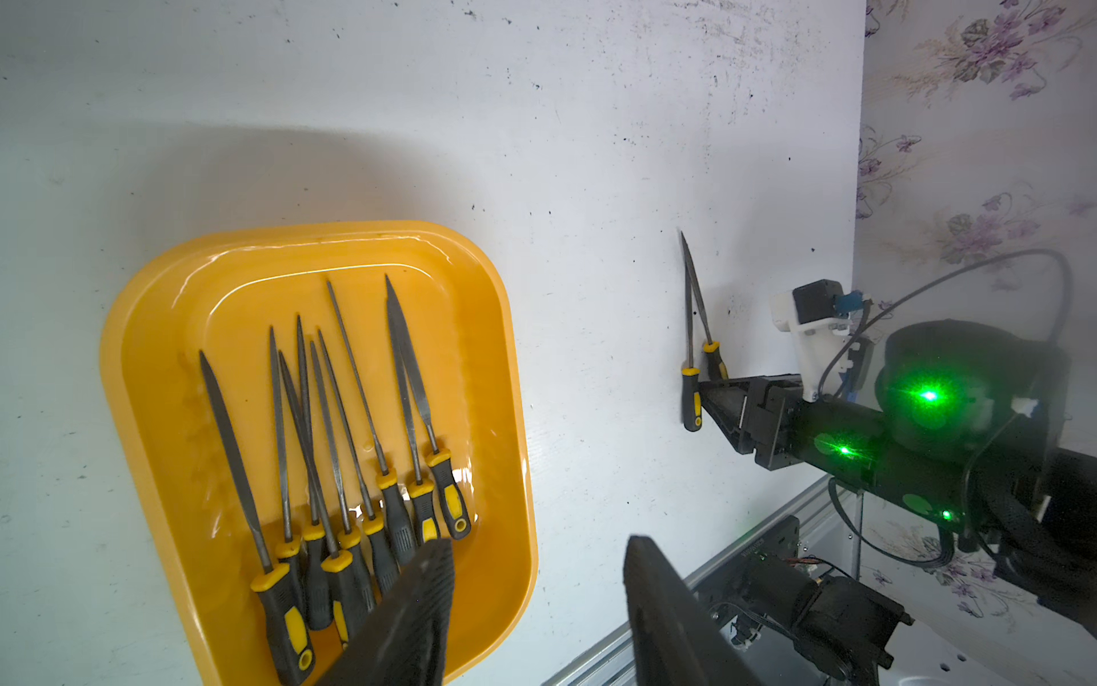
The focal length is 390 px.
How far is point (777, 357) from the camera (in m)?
0.485
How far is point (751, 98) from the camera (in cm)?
40.0
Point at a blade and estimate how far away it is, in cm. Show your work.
Location: (207, 370)
Opposite edges: (202, 351), (268, 573)
Size in the image = √((268 - 202)² + (573 - 351)²) = 232 px
Actual size ≈ 11.7 cm
Depth = focal length × actual size / size in the image = 390 × 11.7 / 232 = 19.7 cm
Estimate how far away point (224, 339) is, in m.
0.206
